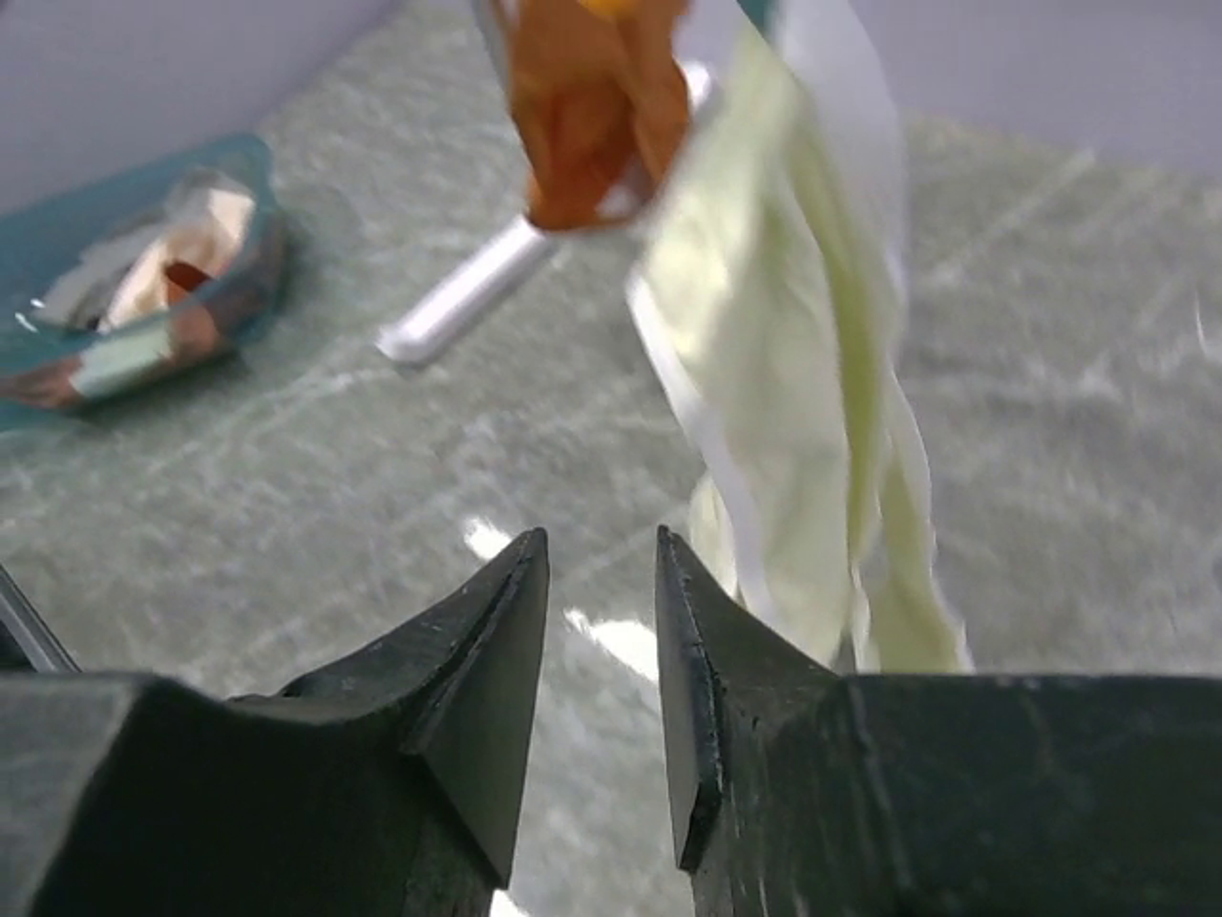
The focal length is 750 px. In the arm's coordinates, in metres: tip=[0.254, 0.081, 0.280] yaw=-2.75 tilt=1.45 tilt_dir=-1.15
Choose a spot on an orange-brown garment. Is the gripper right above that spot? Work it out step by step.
Orange-brown garment: pixel (596, 77)
Going straight down, the gripper lands at: (744, 780)
Offset right in the image ≈ -0.031 m
Offset up in the image ≈ 0.312 m
Image right, in the arm's axes = (cos(yaw), sin(yaw)) = (cos(-2.75), sin(-2.75)) = (-0.924, -0.382)
Image up, in the arm's axes = (-sin(yaw), cos(yaw)) = (0.382, -0.924)
Move = offset right · image right + offset up · image up = -0.031 · (-0.924, -0.382) + 0.312 · (0.382, -0.924) = (0.148, -0.276) m
Goal = tip + move = (0.254, 0.081) + (0.148, -0.276) = (0.402, -0.195) m
Distance to move = √(0.148² + (-0.276)²) = 0.313 m
Lined up (within 0.02 m)? 0.313 ≥ 0.02, so no
